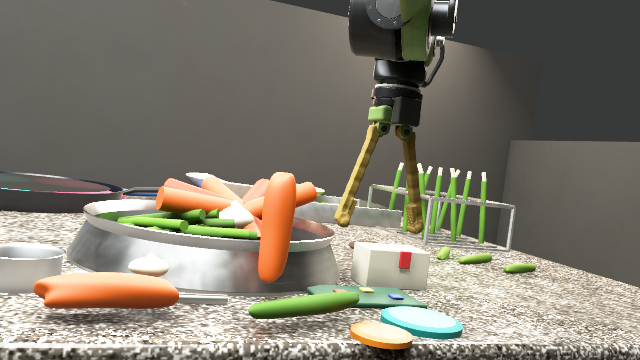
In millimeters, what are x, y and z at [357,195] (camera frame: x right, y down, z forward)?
(204, 84, 2955)

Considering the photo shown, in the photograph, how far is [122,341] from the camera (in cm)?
64.5

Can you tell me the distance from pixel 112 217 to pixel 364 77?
193.6 cm

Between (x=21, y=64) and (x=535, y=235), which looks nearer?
(x=21, y=64)

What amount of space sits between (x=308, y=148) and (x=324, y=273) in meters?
1.83

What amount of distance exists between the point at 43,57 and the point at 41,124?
296 mm

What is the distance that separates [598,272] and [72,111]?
2550mm

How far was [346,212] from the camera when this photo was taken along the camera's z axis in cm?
72.8

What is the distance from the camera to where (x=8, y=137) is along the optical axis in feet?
7.82

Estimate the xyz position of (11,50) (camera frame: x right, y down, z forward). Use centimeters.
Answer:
(-134.2, -56.3, 236.2)

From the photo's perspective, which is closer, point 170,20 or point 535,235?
point 170,20

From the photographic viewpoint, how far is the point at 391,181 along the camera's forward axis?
9.896 feet

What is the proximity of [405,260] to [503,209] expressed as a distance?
2344mm

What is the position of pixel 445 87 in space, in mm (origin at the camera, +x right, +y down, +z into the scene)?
(712, -525, 3082)

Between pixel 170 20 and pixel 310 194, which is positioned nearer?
pixel 310 194

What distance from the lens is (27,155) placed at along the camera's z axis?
2414 millimetres

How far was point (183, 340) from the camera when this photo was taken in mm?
671

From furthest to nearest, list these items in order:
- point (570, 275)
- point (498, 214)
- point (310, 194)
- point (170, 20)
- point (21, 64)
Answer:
point (498, 214) → point (170, 20) → point (21, 64) → point (570, 275) → point (310, 194)

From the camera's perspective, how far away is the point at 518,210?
10.258 ft

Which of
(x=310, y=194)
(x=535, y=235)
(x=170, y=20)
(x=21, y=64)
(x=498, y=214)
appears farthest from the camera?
(x=498, y=214)

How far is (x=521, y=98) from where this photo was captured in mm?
3259

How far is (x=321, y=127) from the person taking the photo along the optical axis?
112.48 inches

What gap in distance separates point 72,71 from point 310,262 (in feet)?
6.29
